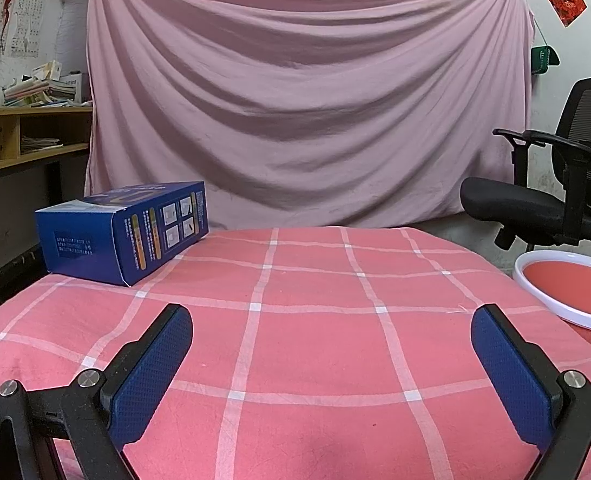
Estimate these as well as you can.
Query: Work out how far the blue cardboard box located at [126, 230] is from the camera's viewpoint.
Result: 11.1 in
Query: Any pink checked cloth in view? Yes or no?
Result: yes
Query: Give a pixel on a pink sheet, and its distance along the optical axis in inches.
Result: [304, 91], 43.2 in
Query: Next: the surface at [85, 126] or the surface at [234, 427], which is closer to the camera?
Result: the surface at [234, 427]
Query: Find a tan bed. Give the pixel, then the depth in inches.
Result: no tan bed in this image
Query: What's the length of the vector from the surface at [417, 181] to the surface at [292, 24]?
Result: 30.3 in
